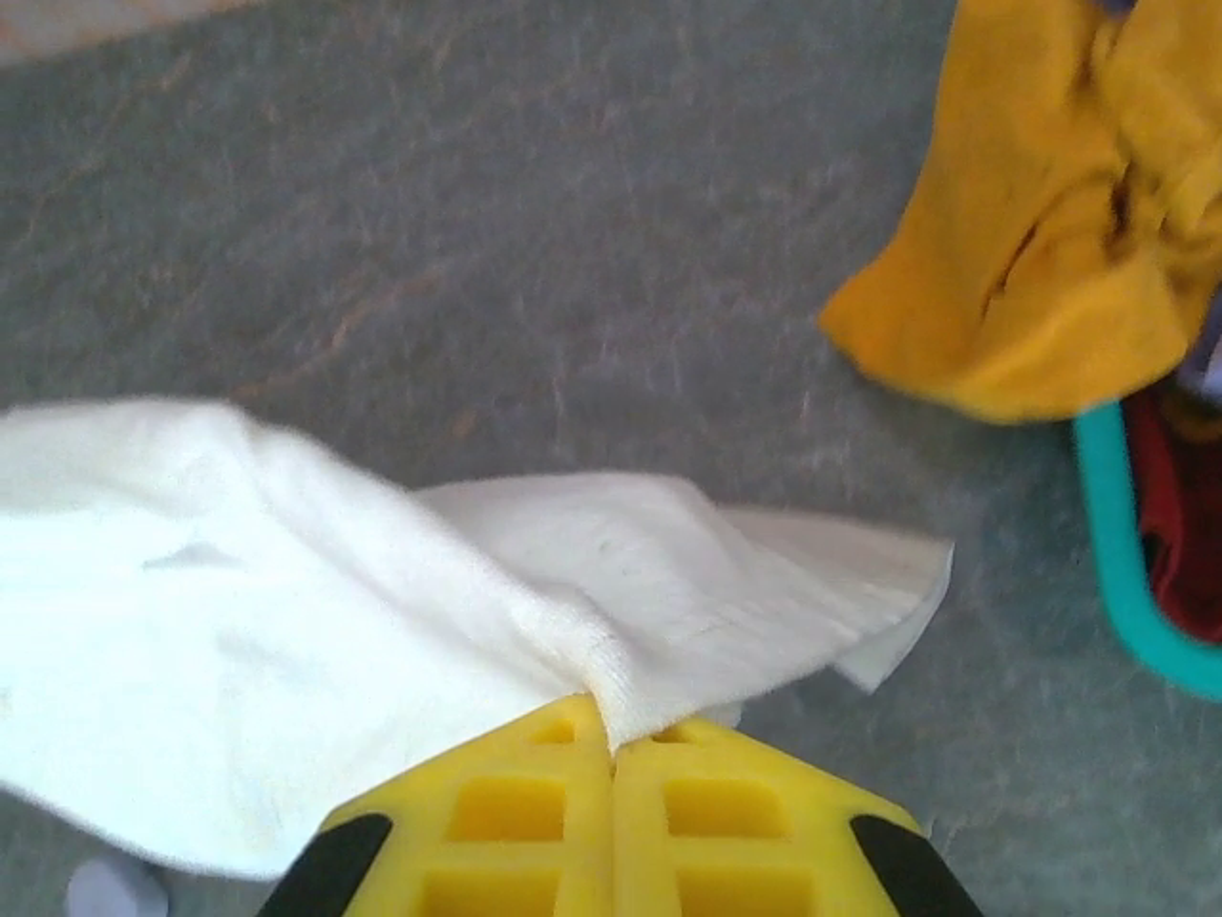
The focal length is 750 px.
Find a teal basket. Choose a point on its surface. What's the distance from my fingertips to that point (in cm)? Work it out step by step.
Where the fingertips would meet: pixel (621, 733), depth ≈ 9.3 cm
Teal basket: pixel (1186, 660), depth ≈ 22.7 cm
Ahead = object depth - fingertip depth = 22.7 - 9.3 = 13.4 cm
Right of the fingertips ≈ 17.4 cm
Down from the fingertips ≈ 2.9 cm
Straight-line distance = √(ahead² + right² + down²) = √(13.4² + 17.4² + 2.9²) = 22.2 cm
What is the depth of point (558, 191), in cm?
45.0
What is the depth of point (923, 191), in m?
0.349
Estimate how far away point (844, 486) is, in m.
0.369
